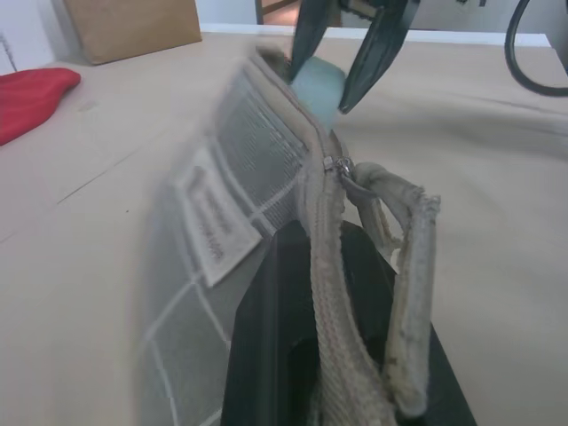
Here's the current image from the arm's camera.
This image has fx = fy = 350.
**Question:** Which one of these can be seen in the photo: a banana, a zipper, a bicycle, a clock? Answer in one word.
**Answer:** Zipper

**Question:** How far off is the grid pouch near (x=230, y=168) from point (x=261, y=144)?
**Answer:** around 25 millimeters

**Question:** What distance separates the grid pouch near (x=230, y=168) from the camera?
**Answer:** around 138 millimeters

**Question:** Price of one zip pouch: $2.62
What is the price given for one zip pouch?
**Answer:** The price given for one zip pouch is $2.62.

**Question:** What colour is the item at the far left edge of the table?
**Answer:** It is red.

**Question:** Is the gap between the camera and point (x=358, y=276) smaller than 30 millimeters?
**Answer:** no

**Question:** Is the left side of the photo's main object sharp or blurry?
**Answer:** It looks blurry.

